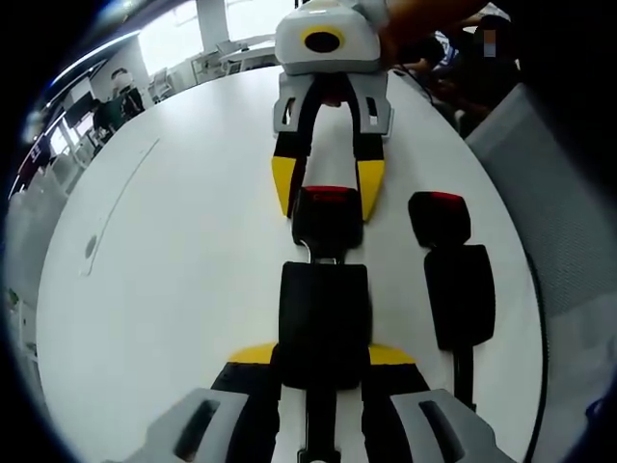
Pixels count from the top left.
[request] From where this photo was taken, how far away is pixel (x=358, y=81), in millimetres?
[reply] Maybe 125 millimetres.
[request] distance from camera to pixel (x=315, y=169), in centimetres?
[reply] 19.9 centimetres from the camera.
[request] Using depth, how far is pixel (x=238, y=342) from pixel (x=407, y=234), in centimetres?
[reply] Just about 15.9 centimetres.
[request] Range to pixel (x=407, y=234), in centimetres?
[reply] About 16.3 centimetres from the camera.
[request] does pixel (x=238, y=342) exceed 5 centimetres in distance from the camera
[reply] yes
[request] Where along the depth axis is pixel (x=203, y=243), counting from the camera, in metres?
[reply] Pixel (x=203, y=243) sits about 0.161 metres away.
